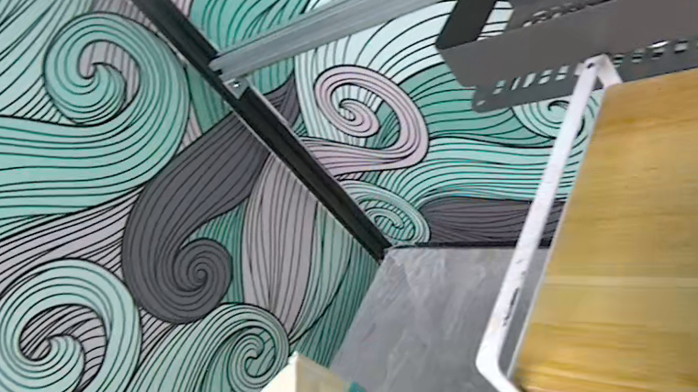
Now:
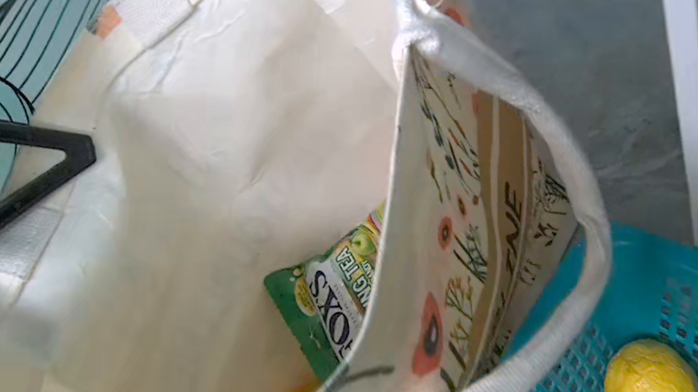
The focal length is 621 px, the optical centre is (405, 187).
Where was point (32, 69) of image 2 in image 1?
out of view
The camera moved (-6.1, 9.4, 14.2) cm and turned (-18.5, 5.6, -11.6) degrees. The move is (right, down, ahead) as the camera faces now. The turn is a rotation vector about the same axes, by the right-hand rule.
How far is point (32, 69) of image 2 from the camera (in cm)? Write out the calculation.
Same point in image 1: out of view, so can't triangulate
Depth ≈ 64.4 cm
